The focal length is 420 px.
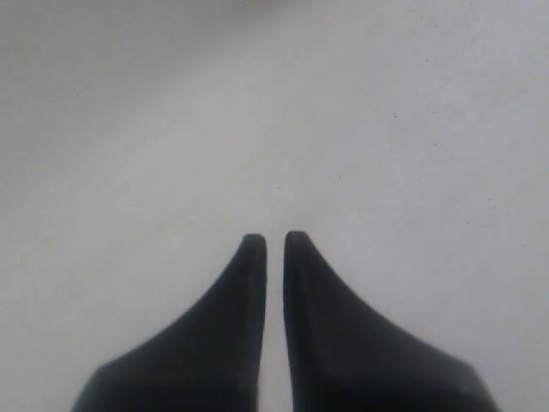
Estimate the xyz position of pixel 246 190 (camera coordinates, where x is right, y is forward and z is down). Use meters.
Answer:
(-0.024, 0.378, 0.003)

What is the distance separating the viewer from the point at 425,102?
14.37 inches

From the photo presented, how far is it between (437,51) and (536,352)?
258 millimetres

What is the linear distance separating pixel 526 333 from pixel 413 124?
0.19 meters

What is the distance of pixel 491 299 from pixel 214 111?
0.28 metres

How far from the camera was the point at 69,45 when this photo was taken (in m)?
0.41

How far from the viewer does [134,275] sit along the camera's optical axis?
0.38 meters

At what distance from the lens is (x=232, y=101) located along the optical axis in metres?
0.39

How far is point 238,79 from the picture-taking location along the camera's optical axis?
38.8 cm

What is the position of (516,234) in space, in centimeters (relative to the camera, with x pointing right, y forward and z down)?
(19.8, 34.7, 3.9)

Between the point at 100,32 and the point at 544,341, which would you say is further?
the point at 100,32

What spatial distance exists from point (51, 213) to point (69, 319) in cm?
9.9

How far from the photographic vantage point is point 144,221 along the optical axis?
0.39 m

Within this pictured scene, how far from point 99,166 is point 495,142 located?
0.35 m

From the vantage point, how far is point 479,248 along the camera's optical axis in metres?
0.35

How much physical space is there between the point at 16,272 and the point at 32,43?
0.725ft

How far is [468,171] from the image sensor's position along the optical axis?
0.36m

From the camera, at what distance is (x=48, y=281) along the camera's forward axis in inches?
15.48

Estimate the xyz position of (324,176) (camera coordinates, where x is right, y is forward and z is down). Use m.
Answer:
(0.046, 0.371, -0.009)
